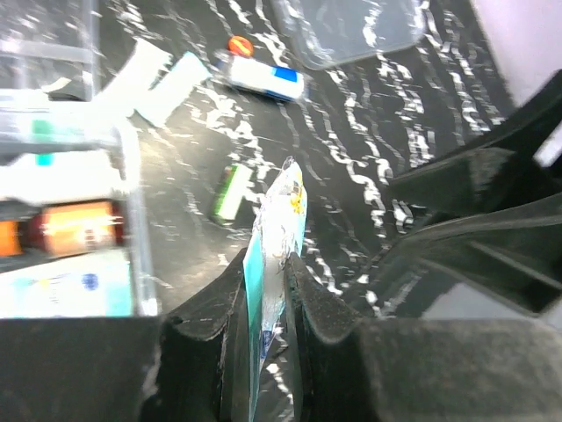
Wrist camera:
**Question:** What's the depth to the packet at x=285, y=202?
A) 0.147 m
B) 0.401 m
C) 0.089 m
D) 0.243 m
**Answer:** A

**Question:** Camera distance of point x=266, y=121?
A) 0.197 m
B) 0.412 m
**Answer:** B

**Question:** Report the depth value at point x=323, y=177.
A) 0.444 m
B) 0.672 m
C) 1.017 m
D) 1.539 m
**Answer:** A

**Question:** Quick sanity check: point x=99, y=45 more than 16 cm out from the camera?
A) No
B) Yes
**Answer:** B

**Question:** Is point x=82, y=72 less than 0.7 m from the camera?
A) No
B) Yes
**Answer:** B

